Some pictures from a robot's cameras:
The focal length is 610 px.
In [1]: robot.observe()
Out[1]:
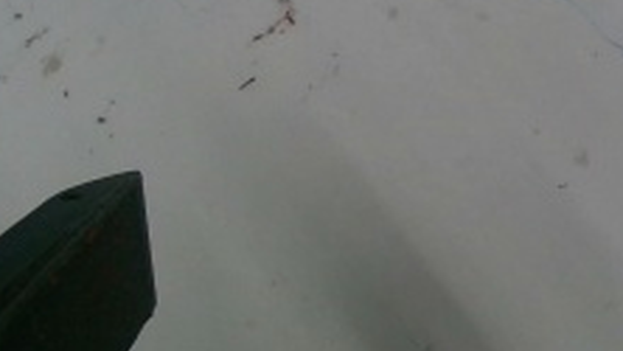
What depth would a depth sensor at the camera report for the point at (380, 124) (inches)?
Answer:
6.0 inches
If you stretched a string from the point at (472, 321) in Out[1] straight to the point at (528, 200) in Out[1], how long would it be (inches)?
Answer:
1.2 inches
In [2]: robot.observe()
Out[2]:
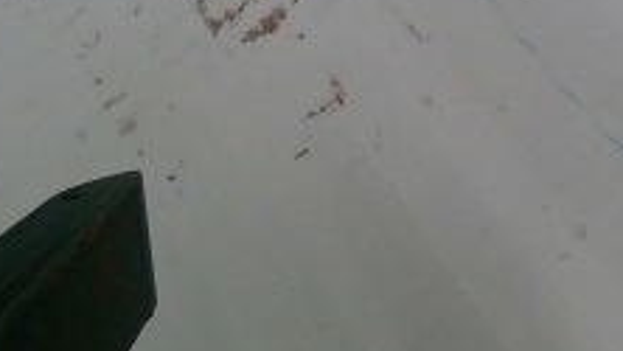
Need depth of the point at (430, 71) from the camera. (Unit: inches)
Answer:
7.3 inches
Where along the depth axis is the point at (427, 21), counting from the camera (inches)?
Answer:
7.4 inches
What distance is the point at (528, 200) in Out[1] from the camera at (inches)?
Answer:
5.5 inches
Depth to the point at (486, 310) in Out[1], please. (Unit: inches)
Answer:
5.4 inches
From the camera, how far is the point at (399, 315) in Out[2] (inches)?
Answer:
6.8 inches
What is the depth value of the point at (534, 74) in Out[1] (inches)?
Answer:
5.7 inches
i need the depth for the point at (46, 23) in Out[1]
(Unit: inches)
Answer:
7.0 inches
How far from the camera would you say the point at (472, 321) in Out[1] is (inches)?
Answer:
5.5 inches
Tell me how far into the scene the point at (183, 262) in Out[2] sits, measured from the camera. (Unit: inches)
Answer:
7.4 inches
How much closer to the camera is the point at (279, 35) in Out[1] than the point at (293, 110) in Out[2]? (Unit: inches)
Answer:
1.2 inches
